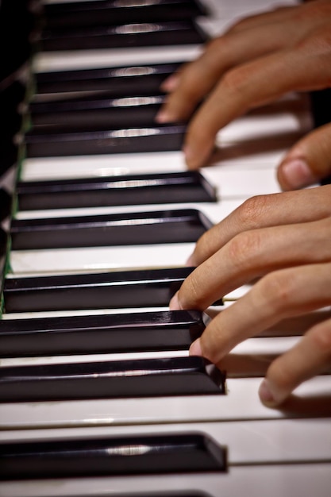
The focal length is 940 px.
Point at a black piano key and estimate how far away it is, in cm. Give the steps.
Pixel: (109, 229)
Endpoints: (10, 236), (210, 223)
Apparent size = √((210 − 10)² + (236 − 223)²) = 200 px
True size ≈ 9.2 cm
Distance = focal length × true size ÷ apparent size = 940 × 9.2 ÷ 200 = 43.2 cm
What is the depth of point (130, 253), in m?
0.428
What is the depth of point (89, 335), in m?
0.391
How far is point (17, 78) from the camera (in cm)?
49.8
